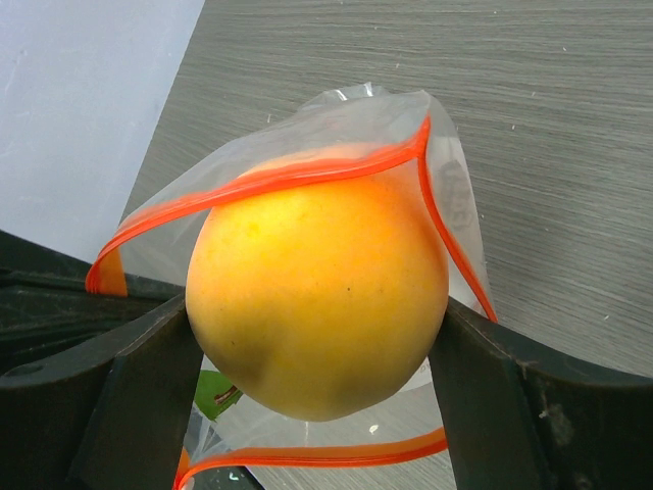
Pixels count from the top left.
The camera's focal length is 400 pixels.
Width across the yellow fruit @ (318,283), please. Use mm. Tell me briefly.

Roughly 73 mm.

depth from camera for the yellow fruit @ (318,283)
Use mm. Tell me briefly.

The yellow fruit @ (318,283) sits about 97 mm away.

